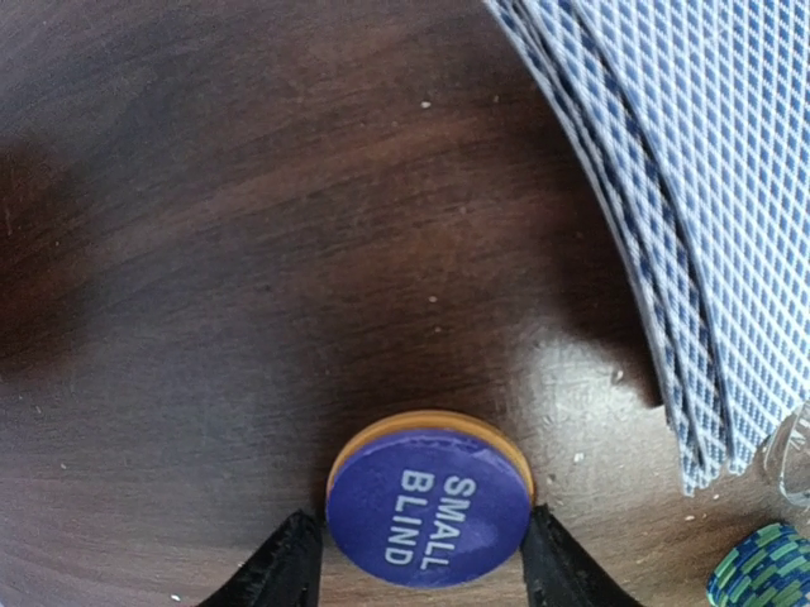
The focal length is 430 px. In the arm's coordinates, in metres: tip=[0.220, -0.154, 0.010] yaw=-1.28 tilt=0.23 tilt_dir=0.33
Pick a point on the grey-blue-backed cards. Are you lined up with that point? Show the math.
Grey-blue-backed cards: at (709, 228)
Spot straight below the gripper: (420, 533)
Gap right in the image ≈ 0.041 m
Gap up in the image ≈ 0.071 m
Image right, in the arm's axes = (cos(yaw), sin(yaw)) = (cos(-1.28), sin(-1.28)) = (0.287, -0.958)
Image up, in the arm's axes = (-sin(yaw), cos(yaw)) = (0.958, 0.287)
Move = gap right × image right + gap up × image up = 0.041 × (0.287, -0.958) + 0.071 × (0.958, 0.287) = (0.080, -0.019) m
Target = tip + move = (0.220, -0.154) + (0.080, -0.019) = (0.300, -0.173) m
Distance to move = √(0.080² + (-0.019)²) = 0.082 m
Lined up (within 0.02 m)? 0.082 ≥ 0.02, so no
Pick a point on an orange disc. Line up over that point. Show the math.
Orange disc: at (418, 423)
Spot straight below the gripper: (420, 533)
Gap right in the image ≈ 0.000 m
Gap up in the image ≈ 0.030 m
Image right, in the arm's axes = (cos(yaw), sin(yaw)) = (cos(-1.28), sin(-1.28)) = (0.287, -0.958)
Image up, in the arm's axes = (-sin(yaw), cos(yaw)) = (0.958, 0.287)
Move = gap right × image right + gap up × image up = 0.000 × (0.287, -0.958) + 0.030 × (0.958, 0.287) = (0.029, 0.009) m
Target = tip + move = (0.220, -0.154) + (0.029, 0.009) = (0.249, -0.145) m
Distance to move = √(0.029² + 0.009²) = 0.030 m
Lined up to begin with (within 0.02 m)? 0.030 ≥ 0.02, so no
